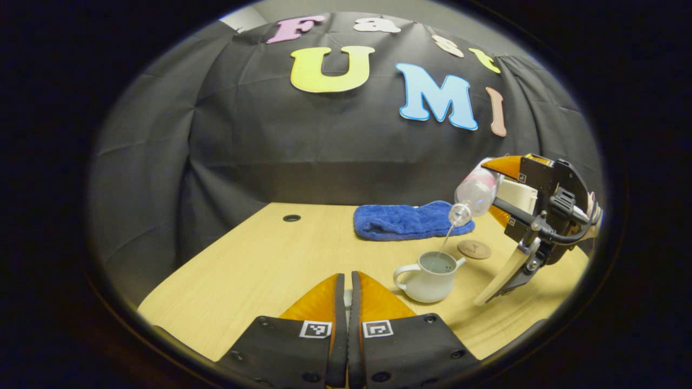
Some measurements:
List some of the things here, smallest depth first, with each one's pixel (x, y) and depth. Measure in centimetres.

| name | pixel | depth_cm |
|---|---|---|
| round wooden coaster | [474, 249] | 32.0 |
| blue towel | [403, 222] | 44.1 |
| blue letter M | [419, 85] | 52.7 |

